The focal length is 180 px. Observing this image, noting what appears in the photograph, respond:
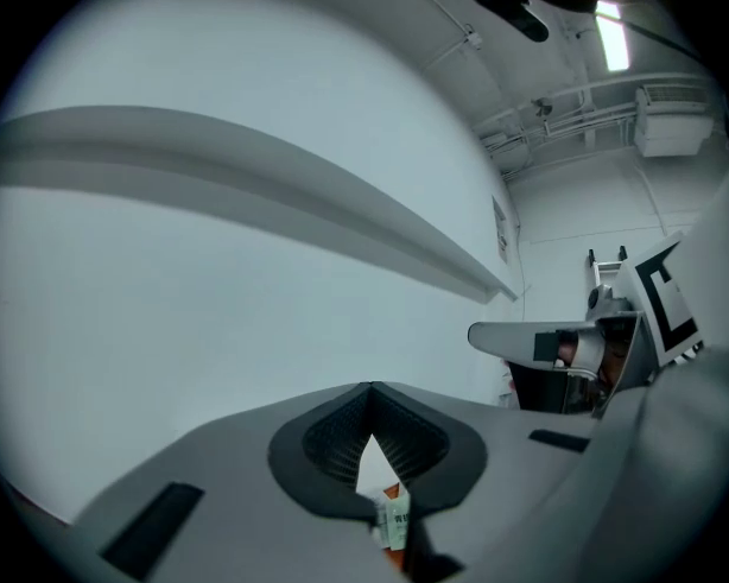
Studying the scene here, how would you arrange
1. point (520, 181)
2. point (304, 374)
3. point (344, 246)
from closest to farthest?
point (304, 374), point (344, 246), point (520, 181)

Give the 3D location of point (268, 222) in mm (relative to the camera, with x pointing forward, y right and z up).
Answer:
(460, -272, 197)

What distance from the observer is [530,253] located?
1.66 metres

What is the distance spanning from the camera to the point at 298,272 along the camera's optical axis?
504 millimetres

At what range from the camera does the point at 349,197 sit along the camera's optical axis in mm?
541

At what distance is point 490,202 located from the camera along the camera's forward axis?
1.23 m

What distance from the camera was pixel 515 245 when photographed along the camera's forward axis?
1.74 metres

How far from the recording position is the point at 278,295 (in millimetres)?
466

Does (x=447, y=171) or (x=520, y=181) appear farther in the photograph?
(x=520, y=181)

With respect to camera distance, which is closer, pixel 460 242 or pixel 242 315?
pixel 242 315

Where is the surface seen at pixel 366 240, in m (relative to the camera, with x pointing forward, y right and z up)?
(0.657, 0.006, 0.192)

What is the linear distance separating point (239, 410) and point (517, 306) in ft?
8.22

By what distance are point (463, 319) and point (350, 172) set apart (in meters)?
1.07

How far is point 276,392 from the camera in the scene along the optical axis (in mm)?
431

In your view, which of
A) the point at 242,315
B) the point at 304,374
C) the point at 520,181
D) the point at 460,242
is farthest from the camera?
the point at 520,181

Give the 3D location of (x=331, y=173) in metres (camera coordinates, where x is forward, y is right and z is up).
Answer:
(0.443, -0.091, 0.325)

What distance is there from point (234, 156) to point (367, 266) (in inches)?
21.33

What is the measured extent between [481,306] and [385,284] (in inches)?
41.53

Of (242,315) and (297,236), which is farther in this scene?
(297,236)

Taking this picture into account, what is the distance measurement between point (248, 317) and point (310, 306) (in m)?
0.17

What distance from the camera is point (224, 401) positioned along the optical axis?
1.144 feet

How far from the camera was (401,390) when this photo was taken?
93mm
